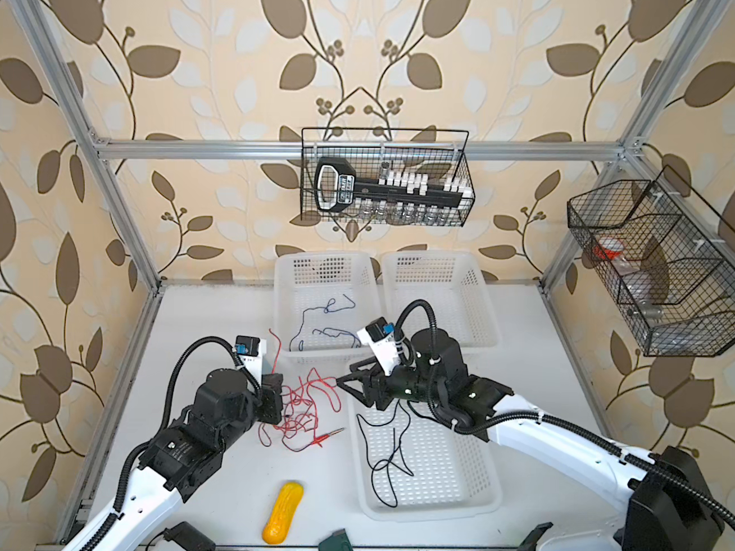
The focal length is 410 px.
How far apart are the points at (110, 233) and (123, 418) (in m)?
0.472
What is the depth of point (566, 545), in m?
0.591
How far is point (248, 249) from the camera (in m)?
1.167
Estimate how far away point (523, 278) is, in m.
1.247
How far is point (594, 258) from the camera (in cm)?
83.0
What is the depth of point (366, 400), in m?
0.705
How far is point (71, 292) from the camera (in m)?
0.897
